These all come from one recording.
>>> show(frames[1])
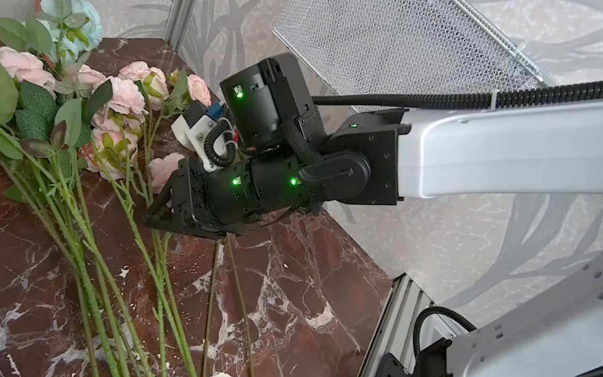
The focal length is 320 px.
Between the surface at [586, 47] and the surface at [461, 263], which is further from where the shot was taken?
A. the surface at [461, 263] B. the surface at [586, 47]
A.
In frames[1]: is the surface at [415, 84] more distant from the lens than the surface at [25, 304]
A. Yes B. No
A.
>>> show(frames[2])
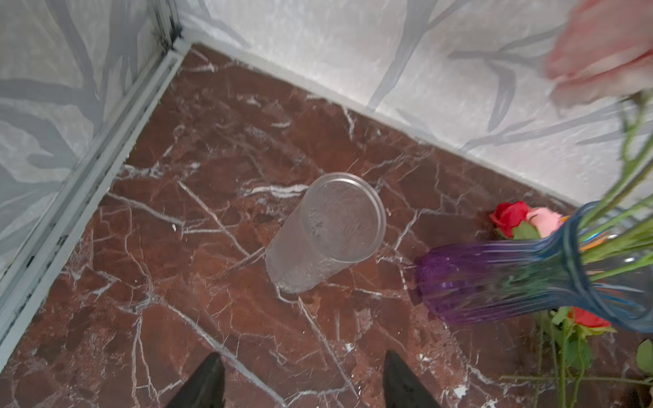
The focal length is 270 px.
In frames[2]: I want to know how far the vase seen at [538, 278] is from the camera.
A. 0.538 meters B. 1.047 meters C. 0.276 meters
C.
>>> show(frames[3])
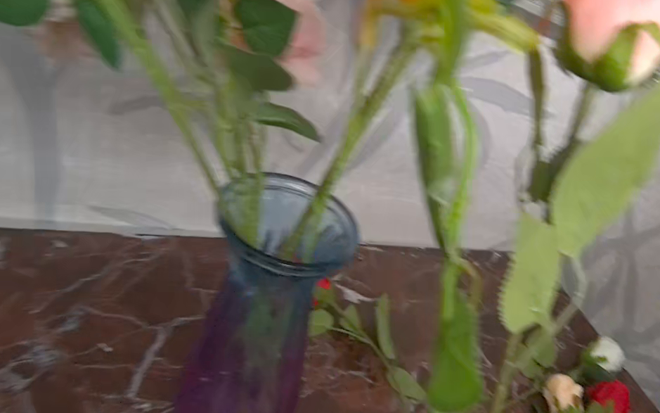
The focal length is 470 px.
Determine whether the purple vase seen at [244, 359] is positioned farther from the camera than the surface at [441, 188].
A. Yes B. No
A.
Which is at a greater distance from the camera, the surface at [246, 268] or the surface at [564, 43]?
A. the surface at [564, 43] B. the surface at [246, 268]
B.
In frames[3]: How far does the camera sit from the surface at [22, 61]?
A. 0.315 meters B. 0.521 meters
B.
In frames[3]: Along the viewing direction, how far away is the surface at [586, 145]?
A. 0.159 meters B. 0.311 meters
A.
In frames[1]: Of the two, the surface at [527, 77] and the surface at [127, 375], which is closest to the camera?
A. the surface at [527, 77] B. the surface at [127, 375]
B.
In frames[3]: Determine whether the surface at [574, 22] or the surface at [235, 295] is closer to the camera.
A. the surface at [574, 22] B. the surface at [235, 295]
A.
